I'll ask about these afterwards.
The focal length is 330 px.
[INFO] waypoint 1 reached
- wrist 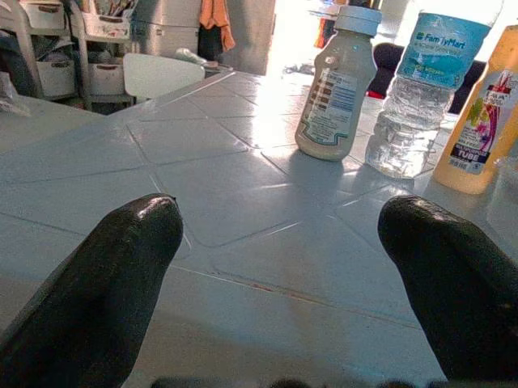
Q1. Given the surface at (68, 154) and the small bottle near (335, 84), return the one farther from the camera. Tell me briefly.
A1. The small bottle near (335, 84), it's more distant.

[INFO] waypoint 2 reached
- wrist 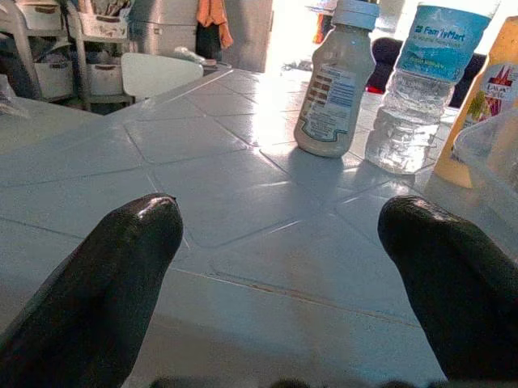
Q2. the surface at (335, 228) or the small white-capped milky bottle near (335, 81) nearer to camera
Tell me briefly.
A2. The surface at (335, 228) is nearer.

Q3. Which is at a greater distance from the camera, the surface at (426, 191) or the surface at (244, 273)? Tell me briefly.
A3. the surface at (426, 191)

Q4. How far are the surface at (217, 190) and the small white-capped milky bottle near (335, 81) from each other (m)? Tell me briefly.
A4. Estimated: 0.151 m.

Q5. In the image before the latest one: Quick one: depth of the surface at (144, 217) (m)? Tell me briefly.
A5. I'd say 0.079 m.

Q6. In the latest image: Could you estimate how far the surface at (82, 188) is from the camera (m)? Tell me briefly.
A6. Approximately 0.205 m.

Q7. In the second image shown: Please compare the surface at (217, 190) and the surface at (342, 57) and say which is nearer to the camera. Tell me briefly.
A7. The closer one is the surface at (217, 190).

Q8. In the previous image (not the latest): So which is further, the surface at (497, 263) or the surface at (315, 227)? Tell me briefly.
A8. The surface at (315, 227), by depth.

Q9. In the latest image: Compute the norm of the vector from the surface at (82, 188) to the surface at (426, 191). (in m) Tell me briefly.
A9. Best guess: 0.279 m.

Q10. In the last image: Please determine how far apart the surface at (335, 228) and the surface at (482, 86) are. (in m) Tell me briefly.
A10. They're about 0.212 m apart.

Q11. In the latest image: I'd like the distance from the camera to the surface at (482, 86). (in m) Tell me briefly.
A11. Depth: 0.297 m.

